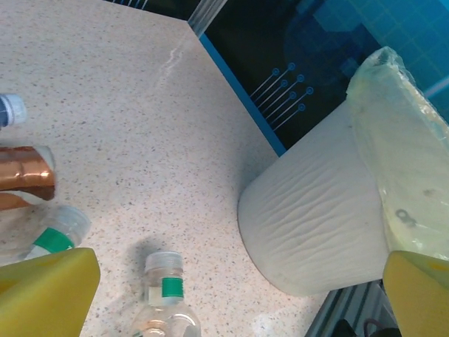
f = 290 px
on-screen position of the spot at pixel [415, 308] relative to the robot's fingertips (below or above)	Below
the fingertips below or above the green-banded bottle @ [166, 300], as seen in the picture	Above
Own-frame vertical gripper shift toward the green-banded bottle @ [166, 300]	Down
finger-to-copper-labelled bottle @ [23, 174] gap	24.4 cm
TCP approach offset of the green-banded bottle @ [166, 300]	11.9 cm
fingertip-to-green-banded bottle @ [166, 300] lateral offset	Left: 7.2 cm
